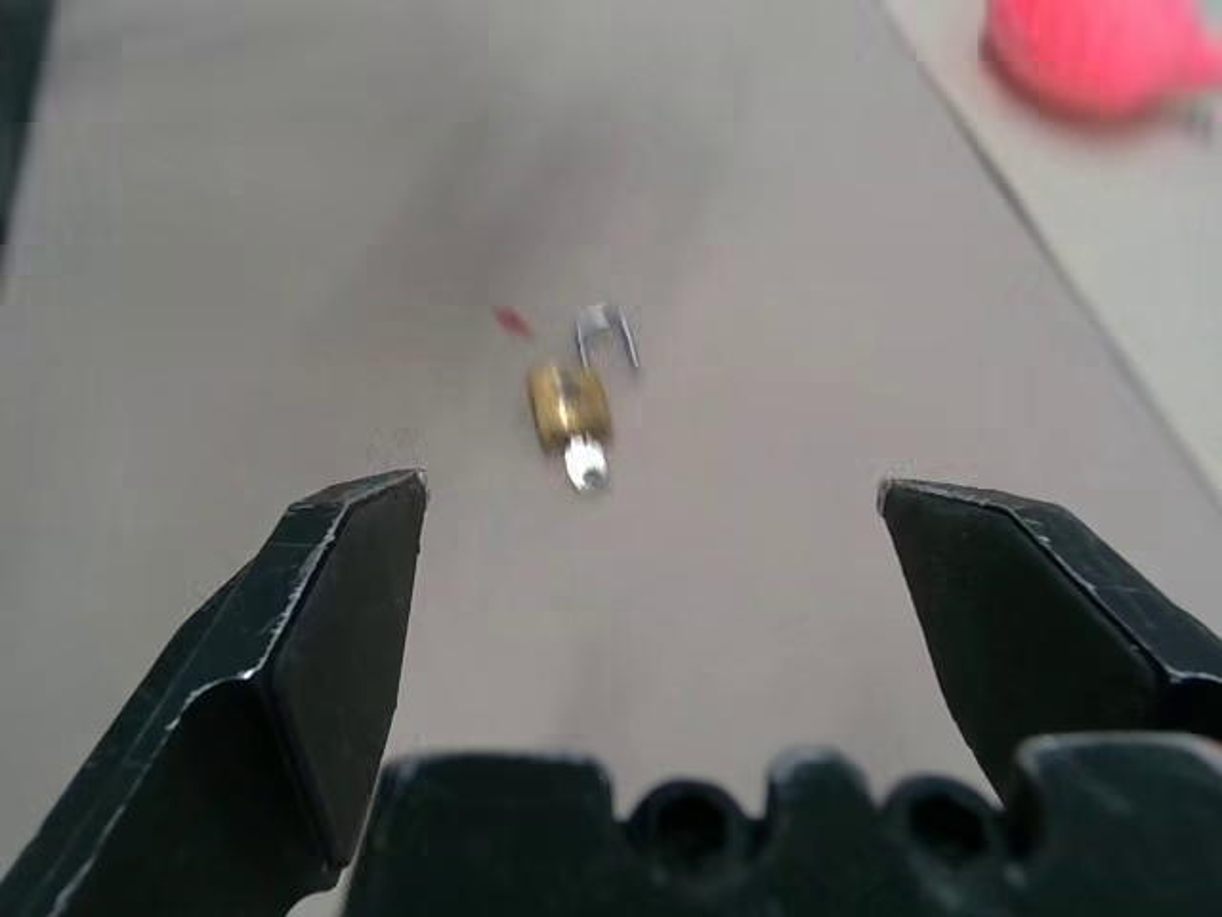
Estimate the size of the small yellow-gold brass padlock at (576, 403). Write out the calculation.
Real span: about 2.5 cm
Edge pixels: (533, 411), (607, 399)
Apparent span = sqrt((607 - 533)^2 + (411 - 399)^2) = 75 px
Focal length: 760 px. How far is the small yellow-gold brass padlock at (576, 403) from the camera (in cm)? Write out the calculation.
Distance from the camera = focal length * real span / apparent span = 760 * 2.5 / 75 = 25.3 cm
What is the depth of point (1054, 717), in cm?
6.8
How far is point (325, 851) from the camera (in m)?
0.066
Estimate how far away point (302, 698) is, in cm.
6.2
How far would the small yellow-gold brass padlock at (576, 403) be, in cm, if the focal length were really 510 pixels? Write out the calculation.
Distance from the camera = focal length * real span / apparent span = 510 * 2.5 / 75 = 17.0 cm
